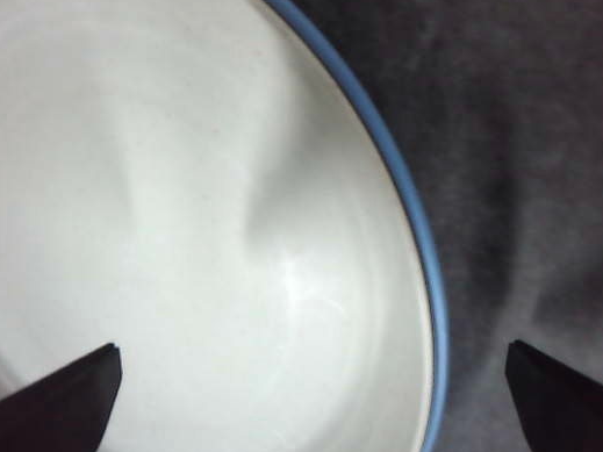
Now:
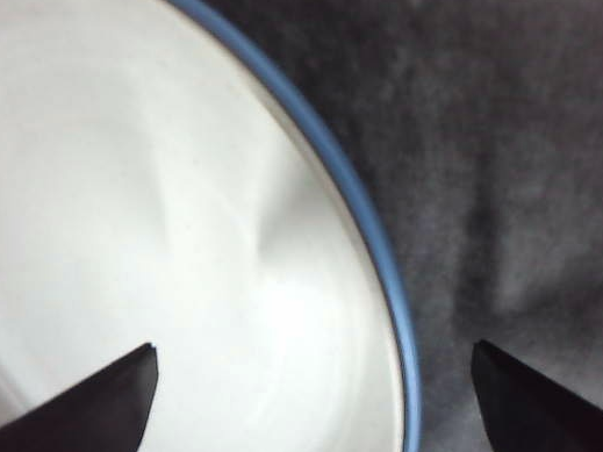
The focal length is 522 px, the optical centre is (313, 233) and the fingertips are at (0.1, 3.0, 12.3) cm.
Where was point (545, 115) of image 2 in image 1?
[567, 87]
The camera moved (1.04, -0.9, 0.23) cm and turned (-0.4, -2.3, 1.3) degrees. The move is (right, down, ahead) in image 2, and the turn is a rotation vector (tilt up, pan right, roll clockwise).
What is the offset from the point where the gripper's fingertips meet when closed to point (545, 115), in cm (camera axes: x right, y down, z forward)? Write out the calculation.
Same point in image 1: (567, 87)
Lens distortion: small
With the camera's turn undone = (567, 87) rotated by (0.4, 2.3, -1.3) degrees = (590, 74)
Disparity in x = 590 - 545 = 45 px
Pixels from centre = 590 - 313 = 277 px
Depth = (focal length * move right - pixels from centre * move ahead) / disparity = (522 * 1.04 - 277 * 0.23) / 45 = (542.88 - 63.71) / 45 = 479.17 / 45 = 10.6 cm
Right of the camera = (x - centre x) * depth / focal length = (545 - 313) * 10.6 / 522 = 4.7 cm
Down from the camera = (y - centre y) * depth / focal length = (115 - 233) * 10.6 / 522 = -2.4 cm
From the fingertips = (right, down, depth) - fingertips = (4.7, -2.4, 10.6) - (0.1, 3.0, 12.3) = (4.6, -5.4, -1.7) cm
Between the fingers? no
